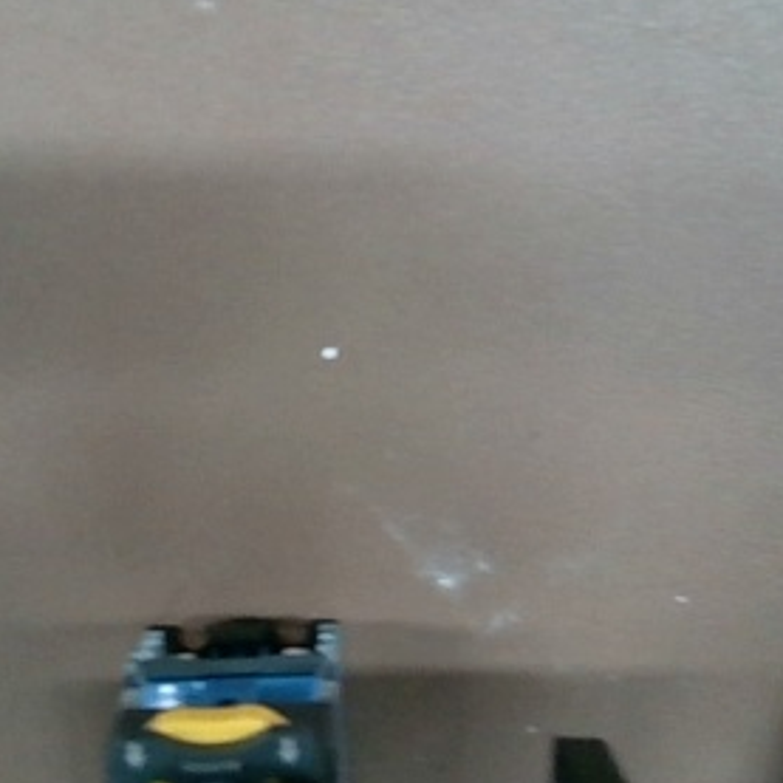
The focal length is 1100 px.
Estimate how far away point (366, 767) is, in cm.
17.2
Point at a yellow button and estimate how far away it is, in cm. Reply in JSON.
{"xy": [204, 727], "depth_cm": 13.1}
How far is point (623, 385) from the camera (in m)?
0.158
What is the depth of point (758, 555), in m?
0.164
